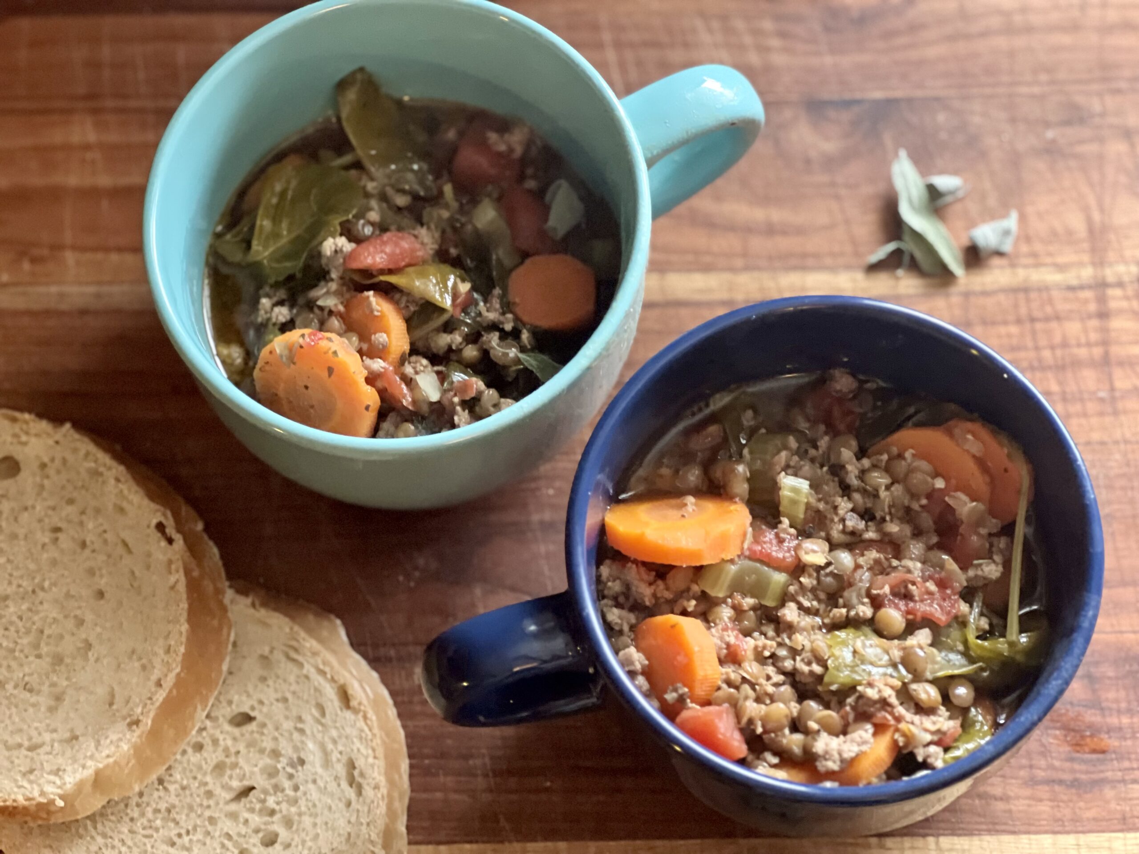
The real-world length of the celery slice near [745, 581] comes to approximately 0.8 in.
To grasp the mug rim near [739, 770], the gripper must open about 4.2 in.
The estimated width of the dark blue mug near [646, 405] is 4.4 in.
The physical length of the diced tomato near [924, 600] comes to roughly 0.8 in.
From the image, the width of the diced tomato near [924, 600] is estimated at 0.5 in.
